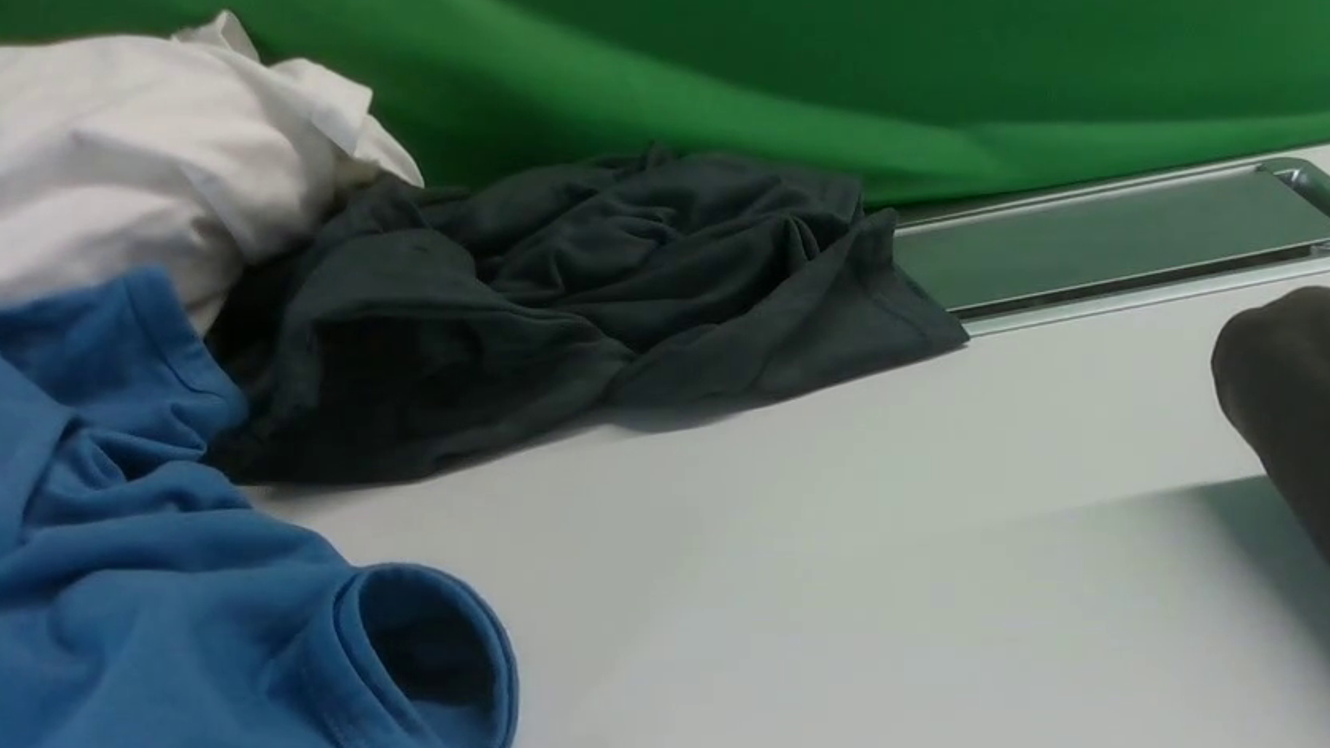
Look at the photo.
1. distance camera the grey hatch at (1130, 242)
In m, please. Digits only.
0.590
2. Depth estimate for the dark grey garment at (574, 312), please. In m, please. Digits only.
0.510
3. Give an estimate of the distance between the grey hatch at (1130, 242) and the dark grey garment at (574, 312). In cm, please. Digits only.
23.2
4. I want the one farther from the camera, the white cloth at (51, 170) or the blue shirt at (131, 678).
white cloth
